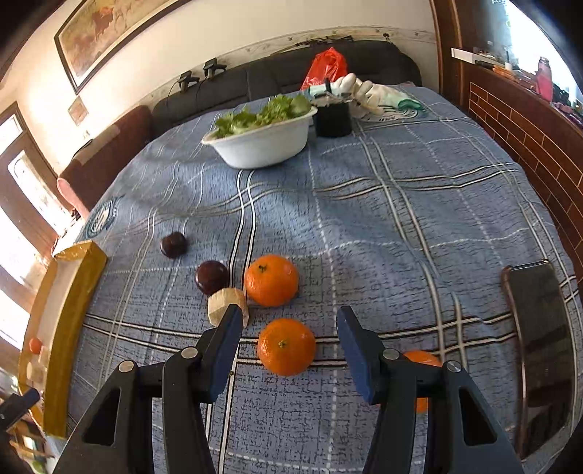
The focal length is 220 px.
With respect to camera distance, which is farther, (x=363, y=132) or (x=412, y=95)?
(x=412, y=95)

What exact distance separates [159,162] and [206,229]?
1.124ft

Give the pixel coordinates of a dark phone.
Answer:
(543, 339)

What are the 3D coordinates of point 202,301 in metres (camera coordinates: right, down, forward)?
(-0.075, 0.043, 0.182)

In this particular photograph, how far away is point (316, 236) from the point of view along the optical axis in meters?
0.180

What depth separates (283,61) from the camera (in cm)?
99.3

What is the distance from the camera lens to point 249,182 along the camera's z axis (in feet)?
0.769

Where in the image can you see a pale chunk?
[226,305]

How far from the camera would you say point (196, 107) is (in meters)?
1.179

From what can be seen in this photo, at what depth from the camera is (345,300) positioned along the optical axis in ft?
0.501

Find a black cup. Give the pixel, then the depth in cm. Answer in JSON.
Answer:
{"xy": [332, 119], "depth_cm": 26.4}

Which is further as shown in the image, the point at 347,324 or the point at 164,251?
the point at 164,251

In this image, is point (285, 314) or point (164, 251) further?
point (164, 251)

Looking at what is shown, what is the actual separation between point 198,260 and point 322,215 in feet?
0.424

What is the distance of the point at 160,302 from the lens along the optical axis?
19.3 centimetres

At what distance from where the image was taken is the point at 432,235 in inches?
6.13

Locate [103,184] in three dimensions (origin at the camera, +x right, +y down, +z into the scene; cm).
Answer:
(-122.8, -44.3, 105.7)

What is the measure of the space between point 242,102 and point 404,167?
134.2 centimetres

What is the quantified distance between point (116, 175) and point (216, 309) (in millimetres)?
1628

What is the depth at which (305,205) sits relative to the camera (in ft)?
0.633
